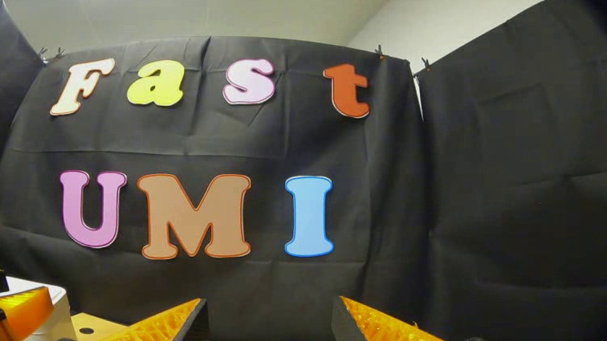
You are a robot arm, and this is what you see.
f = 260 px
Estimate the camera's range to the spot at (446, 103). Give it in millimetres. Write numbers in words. eight hundred eighty-three millimetres
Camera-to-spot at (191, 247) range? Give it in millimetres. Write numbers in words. seven hundred nine millimetres
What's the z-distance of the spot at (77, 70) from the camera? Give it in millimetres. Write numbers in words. seven hundred forty-seven millimetres
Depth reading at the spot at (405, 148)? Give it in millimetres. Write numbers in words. nine hundred twenty-seven millimetres
